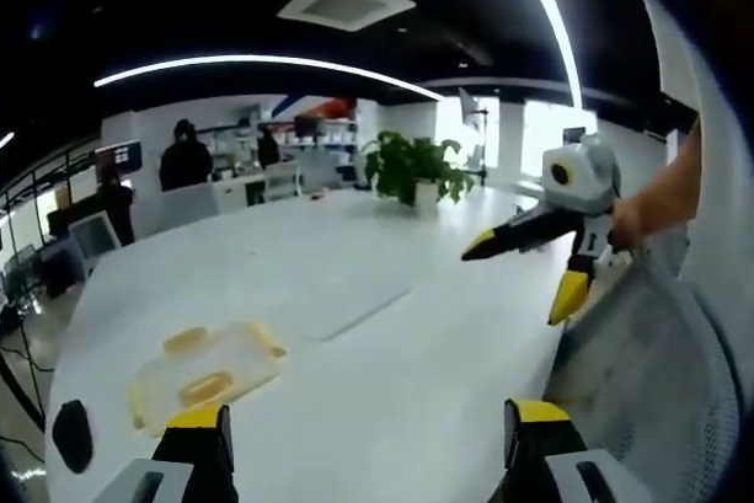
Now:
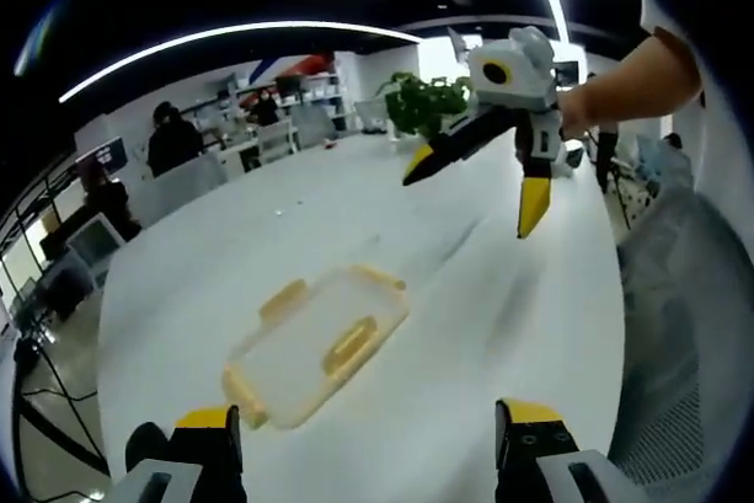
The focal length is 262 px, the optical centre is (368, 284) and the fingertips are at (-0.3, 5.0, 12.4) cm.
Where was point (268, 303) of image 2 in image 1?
[170, 340]
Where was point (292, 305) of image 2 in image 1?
[192, 346]
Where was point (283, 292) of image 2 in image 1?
[182, 334]
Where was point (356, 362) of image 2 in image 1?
[210, 403]
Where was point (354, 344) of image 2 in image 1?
[209, 390]
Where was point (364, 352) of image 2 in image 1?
[221, 397]
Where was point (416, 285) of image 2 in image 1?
[296, 353]
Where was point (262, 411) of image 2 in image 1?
[140, 417]
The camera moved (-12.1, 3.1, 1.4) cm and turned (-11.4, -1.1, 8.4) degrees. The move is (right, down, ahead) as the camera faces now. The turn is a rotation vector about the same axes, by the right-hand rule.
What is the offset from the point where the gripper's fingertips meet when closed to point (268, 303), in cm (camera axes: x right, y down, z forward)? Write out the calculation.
Same point in image 1: (170, 340)
Lens distortion: too large to triangulate
Depth ≈ 23.8 cm
Right of the camera ≈ -9.5 cm
Down from the camera ≈ 1.8 cm
From the fingertips = (right, down, depth) - fingertips = (-9.5, 1.8, 23.8) - (-0.3, 5.0, 12.4) = (-9.2, -3.2, 11.4) cm
Between the fingers? no
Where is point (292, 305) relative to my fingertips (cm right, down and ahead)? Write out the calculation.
Same point in image 1: (192, 346)
Lens distortion: too large to triangulate
Depth ≈ 26.6 cm
Right of the camera ≈ -8.0 cm
Down from the camera ≈ 2.2 cm
From the fingertips = (right, down, depth) - fingertips = (-8.0, 2.2, 26.6) - (-0.3, 5.0, 12.4) = (-7.7, -2.8, 14.2) cm
Between the fingers? no
